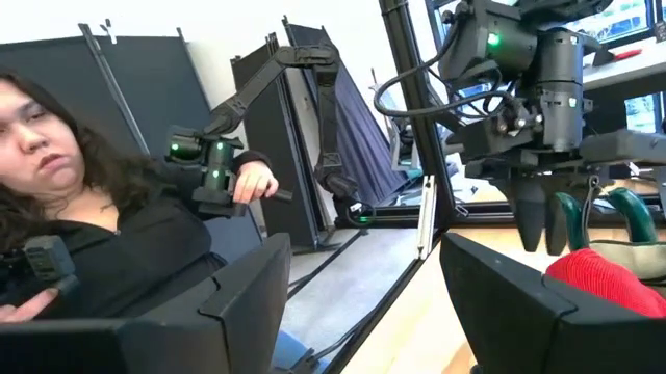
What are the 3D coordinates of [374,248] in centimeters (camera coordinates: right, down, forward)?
(26.3, 48.0, 257.6)

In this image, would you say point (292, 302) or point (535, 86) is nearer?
point (535, 86)

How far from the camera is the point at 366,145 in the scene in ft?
10.098

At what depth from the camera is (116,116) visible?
156.4 centimetres

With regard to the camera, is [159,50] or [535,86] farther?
[159,50]

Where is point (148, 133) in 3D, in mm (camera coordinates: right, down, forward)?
(-955, -263, 1667)

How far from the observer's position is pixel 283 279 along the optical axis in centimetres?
9.6

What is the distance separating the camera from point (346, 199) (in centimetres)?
78.3

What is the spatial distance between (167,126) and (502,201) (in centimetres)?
168.6

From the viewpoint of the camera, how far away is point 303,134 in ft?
9.198

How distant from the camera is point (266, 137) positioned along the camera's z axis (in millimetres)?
2787

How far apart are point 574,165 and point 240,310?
302 mm

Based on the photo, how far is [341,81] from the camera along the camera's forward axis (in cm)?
300.9

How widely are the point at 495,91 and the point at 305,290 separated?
219.8 centimetres

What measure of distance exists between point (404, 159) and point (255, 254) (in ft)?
8.711

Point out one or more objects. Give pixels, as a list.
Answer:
- person (114, 239)

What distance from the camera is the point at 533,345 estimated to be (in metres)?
0.064

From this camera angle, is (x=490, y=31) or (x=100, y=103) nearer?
(x=490, y=31)
